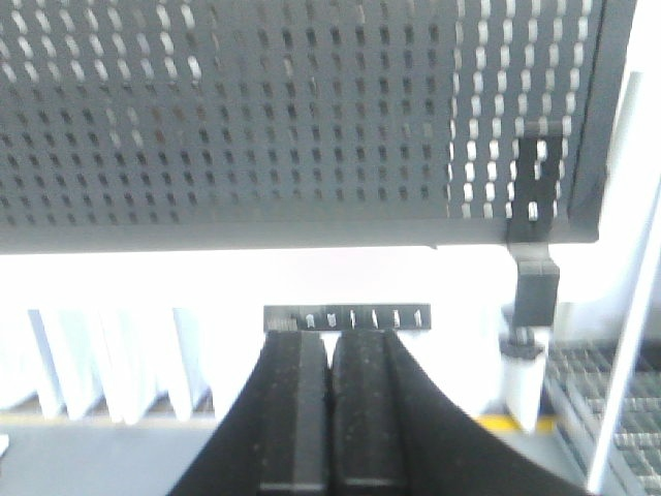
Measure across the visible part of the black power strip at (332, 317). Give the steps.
Actual size ~ 12.7 cm
Endpoints: (263, 319), (431, 316)
Apparent size = sqrt((431 - 263)**2 + (319 - 316)**2) = 168 px
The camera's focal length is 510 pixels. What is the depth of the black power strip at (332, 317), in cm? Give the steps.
Depth = focal length * actual size / apparent size = 510 * 12.7 / 168 = 38.6 cm
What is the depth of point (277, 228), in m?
0.400
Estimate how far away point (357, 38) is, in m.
0.339
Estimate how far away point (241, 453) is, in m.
0.071
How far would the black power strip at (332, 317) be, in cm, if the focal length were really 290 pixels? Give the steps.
Depth = focal length * actual size / apparent size = 290 * 12.7 / 168 = 21.9 cm
